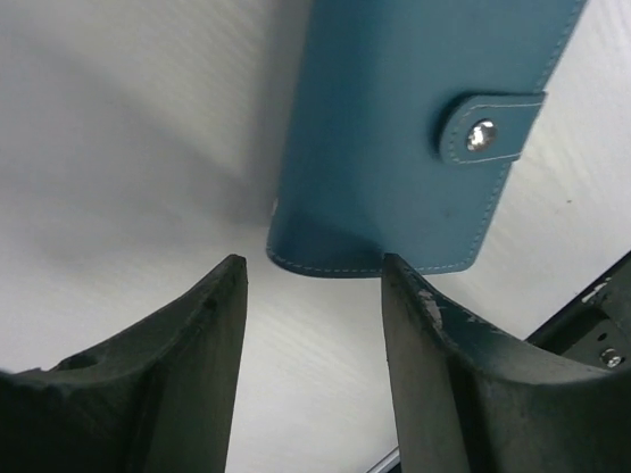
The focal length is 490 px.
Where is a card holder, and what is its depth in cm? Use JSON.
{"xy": [447, 7], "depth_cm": 11.6}
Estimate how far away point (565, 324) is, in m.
0.262
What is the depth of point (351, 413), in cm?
23.8
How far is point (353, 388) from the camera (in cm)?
22.8
